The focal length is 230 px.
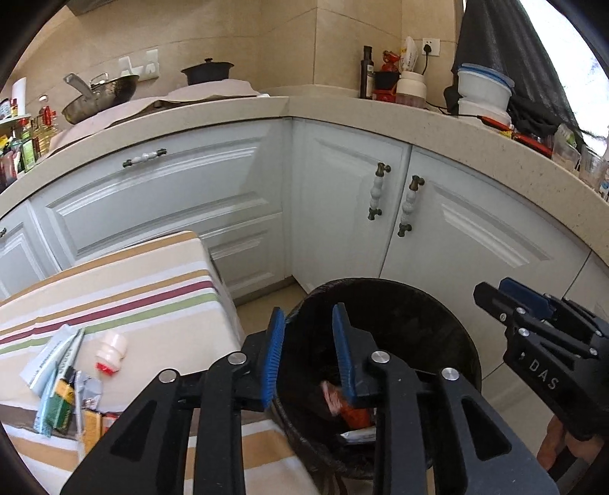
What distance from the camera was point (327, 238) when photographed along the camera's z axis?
652mm

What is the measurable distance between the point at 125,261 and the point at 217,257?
1.583 ft

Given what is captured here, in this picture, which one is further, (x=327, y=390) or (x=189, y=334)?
(x=327, y=390)

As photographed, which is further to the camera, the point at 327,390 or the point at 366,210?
the point at 366,210

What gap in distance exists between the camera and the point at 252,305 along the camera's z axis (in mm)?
937

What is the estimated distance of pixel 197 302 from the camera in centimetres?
20.8

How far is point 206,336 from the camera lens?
0.180m

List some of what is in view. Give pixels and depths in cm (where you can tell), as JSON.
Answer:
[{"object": "black bin", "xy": [411, 305], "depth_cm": 33.1}, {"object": "striped table", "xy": [126, 282], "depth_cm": 22.1}, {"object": "red cap", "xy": [106, 369]}]

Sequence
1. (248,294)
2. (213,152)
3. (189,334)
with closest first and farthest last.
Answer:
1. (189,334)
2. (213,152)
3. (248,294)

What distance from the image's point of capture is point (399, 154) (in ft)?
1.197

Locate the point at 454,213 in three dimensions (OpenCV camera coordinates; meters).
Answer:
(0.235, -0.068, 0.316)

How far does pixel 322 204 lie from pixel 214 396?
1.958 ft

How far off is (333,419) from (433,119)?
0.475m

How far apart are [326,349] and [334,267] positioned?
0.329 meters

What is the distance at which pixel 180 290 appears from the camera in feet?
0.719

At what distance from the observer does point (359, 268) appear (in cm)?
57.7

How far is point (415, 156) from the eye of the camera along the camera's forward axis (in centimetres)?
34.2

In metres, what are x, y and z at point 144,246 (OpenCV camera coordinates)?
(-0.238, -0.013, 0.279)
